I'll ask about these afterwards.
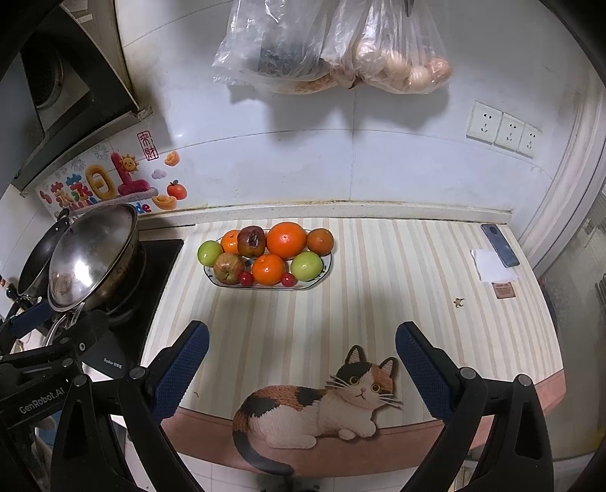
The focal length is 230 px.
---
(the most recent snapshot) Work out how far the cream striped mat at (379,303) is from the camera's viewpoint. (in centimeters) ~42.8 centimeters
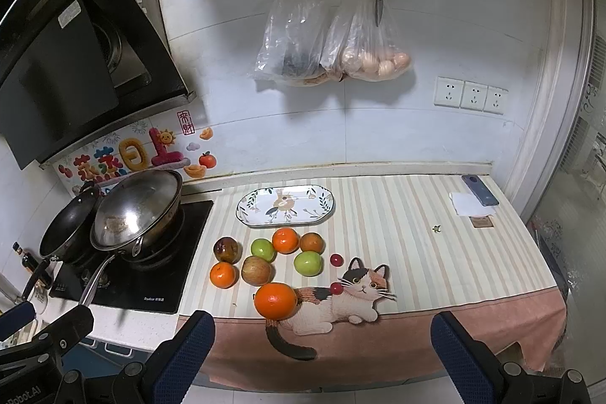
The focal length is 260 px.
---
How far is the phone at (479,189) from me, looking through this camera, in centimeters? ~75.0 centimeters
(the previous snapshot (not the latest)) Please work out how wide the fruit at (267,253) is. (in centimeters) ~6.1 centimeters
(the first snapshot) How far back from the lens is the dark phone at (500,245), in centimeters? ~47.9 centimeters
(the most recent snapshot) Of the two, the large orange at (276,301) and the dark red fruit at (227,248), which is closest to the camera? The large orange
